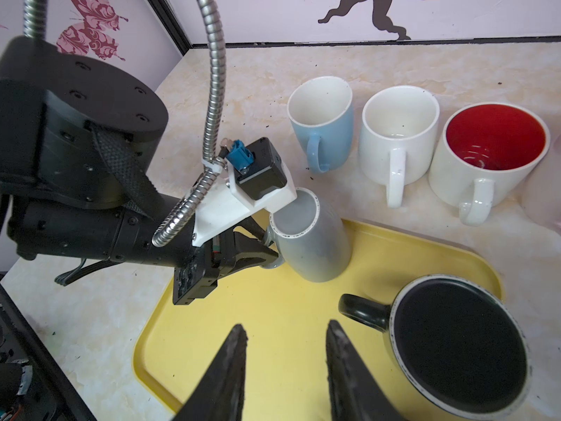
The estimated width of the white mug at (400, 114) is 3.3 inches.
Edge to edge, the blue mug at (320, 101) spans 2.8 inches.
Comparing the yellow tray and the black handle at (367, 312), the more distant object is the yellow tray.
